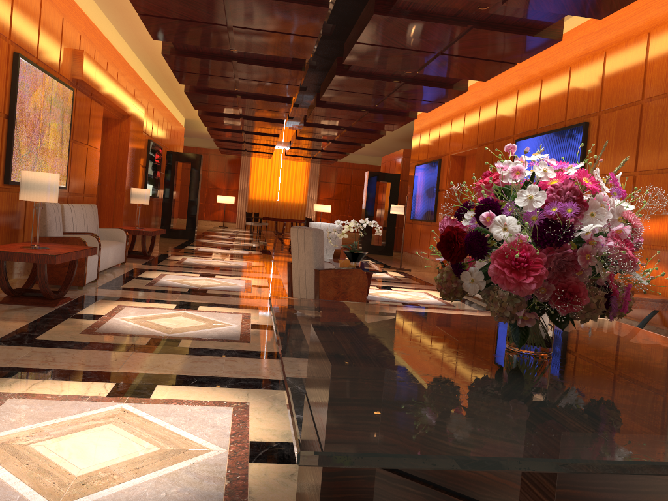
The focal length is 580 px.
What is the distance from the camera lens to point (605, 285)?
1.66m

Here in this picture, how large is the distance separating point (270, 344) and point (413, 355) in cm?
332

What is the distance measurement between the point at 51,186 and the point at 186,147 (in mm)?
23085

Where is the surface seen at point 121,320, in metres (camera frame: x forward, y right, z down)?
(5.19, -1.91, 0.84)

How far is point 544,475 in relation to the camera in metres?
1.17

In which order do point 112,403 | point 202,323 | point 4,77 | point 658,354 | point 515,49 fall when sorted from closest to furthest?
point 658,354, point 112,403, point 202,323, point 4,77, point 515,49

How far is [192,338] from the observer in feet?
15.6

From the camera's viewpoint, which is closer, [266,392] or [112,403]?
[112,403]

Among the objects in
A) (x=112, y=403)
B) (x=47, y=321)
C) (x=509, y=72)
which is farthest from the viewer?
(x=509, y=72)

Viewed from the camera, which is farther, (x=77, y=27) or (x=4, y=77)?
(x=77, y=27)

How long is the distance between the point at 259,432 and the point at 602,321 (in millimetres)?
1718

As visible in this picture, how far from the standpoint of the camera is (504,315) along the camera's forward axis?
5.37 ft

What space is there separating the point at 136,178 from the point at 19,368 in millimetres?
9725

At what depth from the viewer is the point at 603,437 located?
1094mm

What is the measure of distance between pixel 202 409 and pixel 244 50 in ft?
19.8

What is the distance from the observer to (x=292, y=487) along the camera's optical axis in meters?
2.35

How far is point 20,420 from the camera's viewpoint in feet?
9.12

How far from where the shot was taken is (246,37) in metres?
7.43

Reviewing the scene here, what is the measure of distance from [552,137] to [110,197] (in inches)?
332

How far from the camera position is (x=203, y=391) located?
11.3 ft

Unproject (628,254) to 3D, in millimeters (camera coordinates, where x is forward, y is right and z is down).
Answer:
(1570, 800, 73)

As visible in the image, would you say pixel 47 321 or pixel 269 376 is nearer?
pixel 269 376

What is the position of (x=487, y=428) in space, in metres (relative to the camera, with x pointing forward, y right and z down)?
(1.09, 0.29, 0.38)
